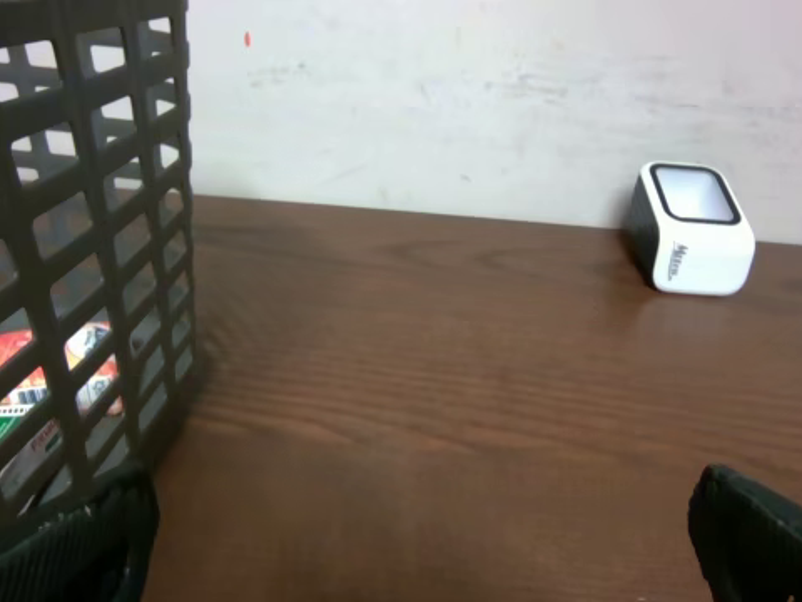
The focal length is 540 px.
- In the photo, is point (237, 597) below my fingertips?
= yes
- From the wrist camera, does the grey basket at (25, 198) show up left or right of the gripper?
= left
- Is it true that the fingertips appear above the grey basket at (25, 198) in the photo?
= no
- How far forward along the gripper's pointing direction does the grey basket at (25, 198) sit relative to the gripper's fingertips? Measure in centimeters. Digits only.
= 7.7
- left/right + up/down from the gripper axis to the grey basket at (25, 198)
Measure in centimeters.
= left: 11.1 and up: 3.2
